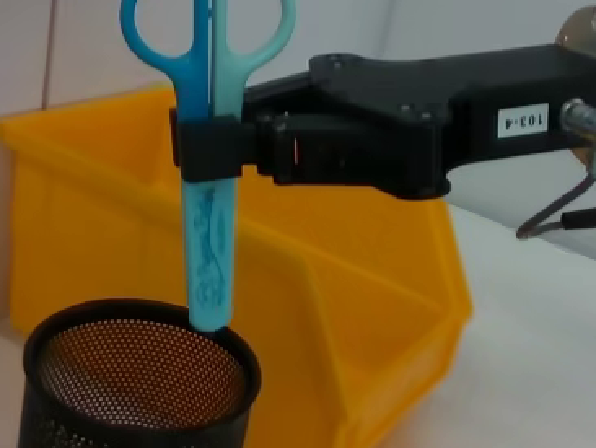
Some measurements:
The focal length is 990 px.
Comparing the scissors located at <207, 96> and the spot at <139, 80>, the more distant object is the spot at <139, 80>.
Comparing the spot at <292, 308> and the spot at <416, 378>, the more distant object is the spot at <416, 378>.
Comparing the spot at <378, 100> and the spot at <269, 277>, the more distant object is the spot at <269, 277>.
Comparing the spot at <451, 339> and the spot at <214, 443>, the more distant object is the spot at <451, 339>.
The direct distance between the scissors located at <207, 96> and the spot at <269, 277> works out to 5.9 inches.
